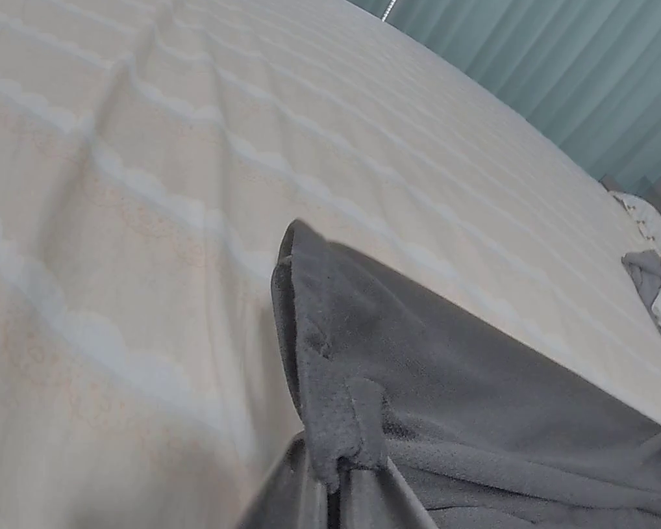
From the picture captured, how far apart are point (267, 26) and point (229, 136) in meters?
0.307

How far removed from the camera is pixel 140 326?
11.7 centimetres

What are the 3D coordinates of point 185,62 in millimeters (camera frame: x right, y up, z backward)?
(-121, 168, -242)

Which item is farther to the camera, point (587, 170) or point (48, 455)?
point (587, 170)

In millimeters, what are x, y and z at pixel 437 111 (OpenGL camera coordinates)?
(169, 240, -489)

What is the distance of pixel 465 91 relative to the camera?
77.6cm

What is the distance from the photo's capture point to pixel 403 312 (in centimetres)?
16.7

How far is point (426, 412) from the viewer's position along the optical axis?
0.147 meters

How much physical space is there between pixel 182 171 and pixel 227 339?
99mm

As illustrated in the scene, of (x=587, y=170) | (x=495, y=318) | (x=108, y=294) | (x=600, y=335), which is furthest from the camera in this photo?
(x=587, y=170)

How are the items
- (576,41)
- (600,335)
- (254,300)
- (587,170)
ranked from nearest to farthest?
1. (254,300)
2. (600,335)
3. (576,41)
4. (587,170)

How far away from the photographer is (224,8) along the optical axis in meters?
0.382

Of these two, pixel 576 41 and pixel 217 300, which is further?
pixel 576 41

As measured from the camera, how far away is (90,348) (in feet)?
0.338

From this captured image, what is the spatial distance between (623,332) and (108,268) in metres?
0.521

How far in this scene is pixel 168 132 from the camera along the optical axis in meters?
0.184

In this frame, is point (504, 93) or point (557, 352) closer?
point (557, 352)

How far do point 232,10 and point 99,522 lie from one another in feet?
1.791

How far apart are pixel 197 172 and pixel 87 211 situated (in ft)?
0.207

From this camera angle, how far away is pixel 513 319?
0.769 ft

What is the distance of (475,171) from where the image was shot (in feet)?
1.272

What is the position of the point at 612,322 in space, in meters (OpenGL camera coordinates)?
(0.350, -0.071, -0.339)
